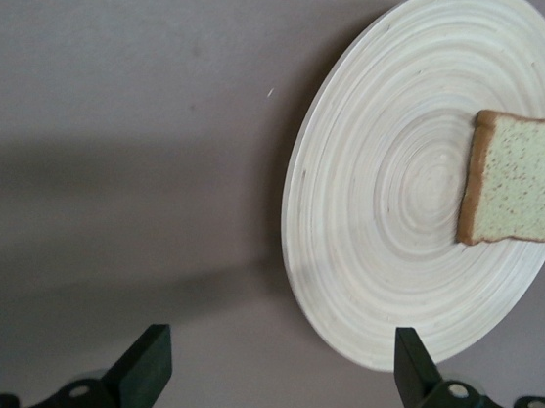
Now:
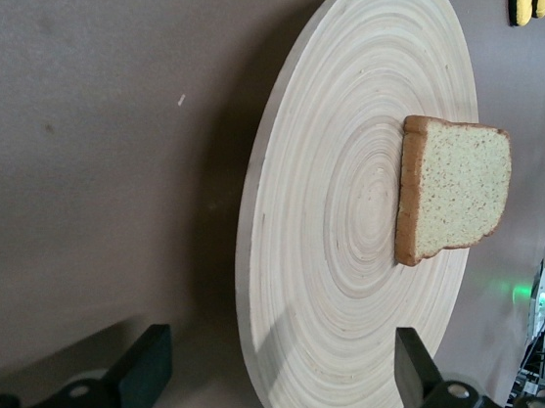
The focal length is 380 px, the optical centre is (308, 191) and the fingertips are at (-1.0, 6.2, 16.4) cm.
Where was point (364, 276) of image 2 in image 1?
[417, 243]
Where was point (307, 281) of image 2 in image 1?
[352, 230]
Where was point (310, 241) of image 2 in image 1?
[358, 201]
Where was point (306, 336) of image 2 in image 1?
[346, 271]
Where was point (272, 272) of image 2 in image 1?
[314, 212]
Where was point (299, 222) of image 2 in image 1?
[348, 185]
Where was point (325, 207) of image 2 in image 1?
[376, 178]
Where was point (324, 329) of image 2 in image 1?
[366, 272]
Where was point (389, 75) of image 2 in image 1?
[457, 74]
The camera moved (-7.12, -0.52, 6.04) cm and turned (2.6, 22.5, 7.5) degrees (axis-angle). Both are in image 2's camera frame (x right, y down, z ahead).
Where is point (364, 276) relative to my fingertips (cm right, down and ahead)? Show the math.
Same point in image 1: (417, 243)
Lens distortion: small
With the camera's turn undone = (417, 243) rotated by (-2.6, -22.5, -7.5) degrees = (272, 254)
Parallax in x = 272 - 364 = -92 px
Pixels from centre = 272 - 308 = -36 px
Depth = (focal length * move right - pixels from centre * move ahead) / parallax = (380 * (-7.12) - (-36) * 6.04) / (-92) = (-2705.6 - (-217.44)) / (-92) = -2488.16 / (-92) = 27.0 cm
Right of the camera = (x - centre x) * depth / focal length = (364 - 308) * 27.0 / 380 = 4.0 cm
Down from the camera = (y - centre y) * depth / focal length = (276 - 191) * 27.0 / 380 = 6.0 cm
From the fingertips = (right, down, depth) - fingertips = (4.0, 6.0, 27.0) - (-1.0, 6.2, 16.4) = (5.0, -0.2, 10.6) cm
Between the fingers? no
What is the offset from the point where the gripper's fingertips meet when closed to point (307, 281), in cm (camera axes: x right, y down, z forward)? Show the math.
Same point in image 1: (352, 230)
Lens distortion: small
With the camera's turn undone = (352, 230) rotated by (-2.6, -22.5, -7.5) degrees = (206, 253)
Parallax in x = 206 - 307 = -101 px
Pixels from centre = 206 - 308 = -102 px
Depth = (focal length * move right - pixels from centre * move ahead) / parallax = (380 * (-7.12) - (-102) * 6.04) / (-101) = (-2705.6 - (-616.08)) / (-101) = -2089.52 / (-101) = 20.7 cm
Right of the camera = (x - centre x) * depth / focal length = (307 - 308) * 20.7 / 380 = -0.1 cm
Down from the camera = (y - centre y) * depth / focal length = (281 - 191) * 20.7 / 380 = 4.9 cm
From the fingertips = (right, down, depth) - fingertips = (-0.1, 4.9, 20.7) - (-1.0, 6.2, 16.4) = (0.9, -1.3, 4.3) cm
Between the fingers? no
